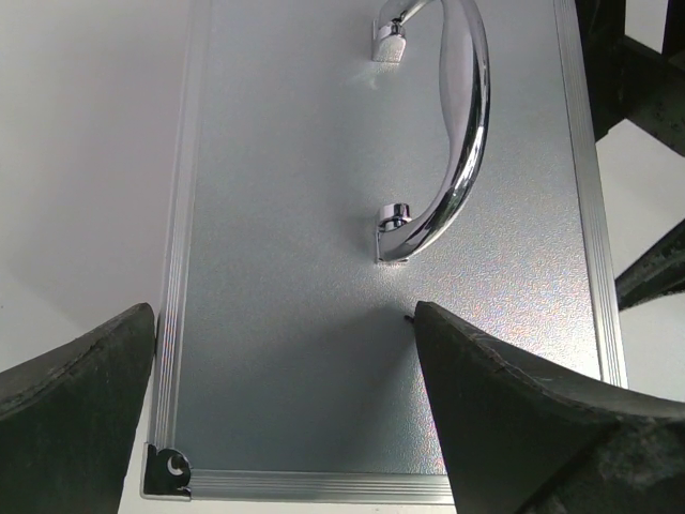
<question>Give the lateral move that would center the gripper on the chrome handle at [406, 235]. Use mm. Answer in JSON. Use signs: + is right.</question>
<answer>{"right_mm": 37}</answer>
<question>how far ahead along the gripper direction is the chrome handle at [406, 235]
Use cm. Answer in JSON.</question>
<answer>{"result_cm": 1.3}</answer>
